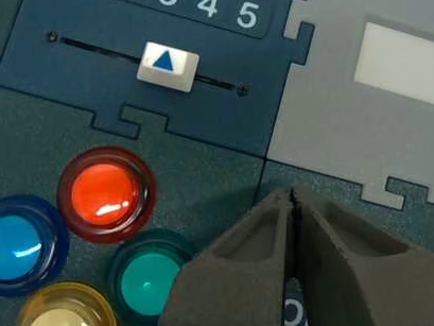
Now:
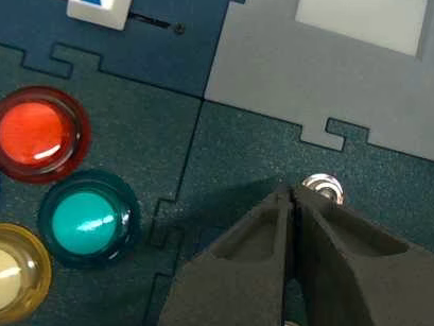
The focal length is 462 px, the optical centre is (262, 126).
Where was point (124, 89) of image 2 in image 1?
[190, 149]
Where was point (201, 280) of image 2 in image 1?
on the gripper
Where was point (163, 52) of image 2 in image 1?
[227, 113]
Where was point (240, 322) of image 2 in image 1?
on the gripper
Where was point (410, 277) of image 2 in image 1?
on the gripper
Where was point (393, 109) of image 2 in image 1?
out of view
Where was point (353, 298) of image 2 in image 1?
on the gripper
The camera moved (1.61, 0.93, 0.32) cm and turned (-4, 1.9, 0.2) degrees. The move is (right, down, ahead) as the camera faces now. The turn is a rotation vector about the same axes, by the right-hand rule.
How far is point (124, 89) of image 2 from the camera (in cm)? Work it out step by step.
Match in image 1: (190, 149)
Lens distortion: small
With the camera's turn undone = (190, 149) rotated by (4, -1.9, -0.2) degrees = (174, 117)
Shift in x = 174 - 124 = 50 px
Pixels from centre = 174 - 262 = -88 px
Depth = (focal length * move right - pixels from centre * move ahead) / shift = (462 * 1.61 - (-88) * 0.32) / 50 = (743.82 - (-28.16)) / 50 = 771.98 / 50 = 15.4 cm
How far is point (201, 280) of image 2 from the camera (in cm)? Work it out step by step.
Match in image 1: it moves with the camera, so can't triangulate
Depth ~ 7.8 cm
